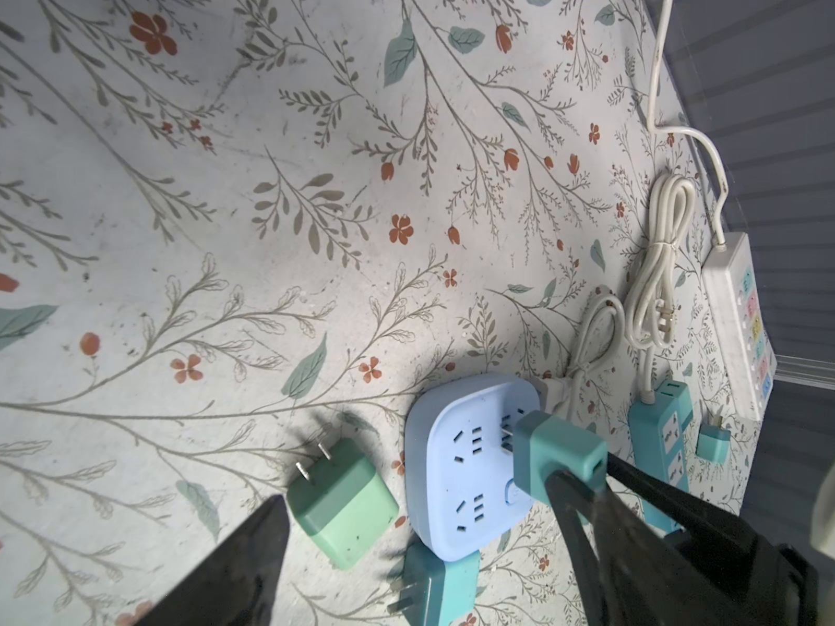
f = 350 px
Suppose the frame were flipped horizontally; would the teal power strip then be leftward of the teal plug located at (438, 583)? Yes.
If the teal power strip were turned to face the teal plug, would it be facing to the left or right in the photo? Left.
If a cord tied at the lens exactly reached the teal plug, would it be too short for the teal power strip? Yes.
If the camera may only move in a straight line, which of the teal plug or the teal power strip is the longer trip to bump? The teal power strip.
